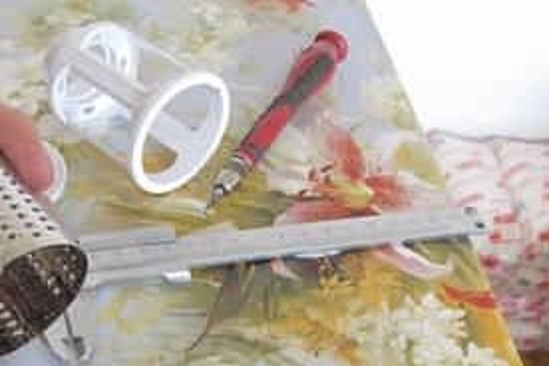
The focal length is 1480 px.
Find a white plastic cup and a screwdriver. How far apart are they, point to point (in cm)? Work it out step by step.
White plastic cup: pixel (136, 104), depth ≈ 64.7 cm
Screwdriver: pixel (283, 108), depth ≈ 70.8 cm
Difference across the image ≈ 7.0 cm
Depth difference = 70.8 - 64.7 = 6.1 cm
Distance = √(difference across the image² + depth difference²) = √(7.0² + 6.1²) = 9.3 cm
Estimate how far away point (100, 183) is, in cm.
68.2
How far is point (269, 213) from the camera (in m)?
0.676
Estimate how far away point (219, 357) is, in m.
0.617
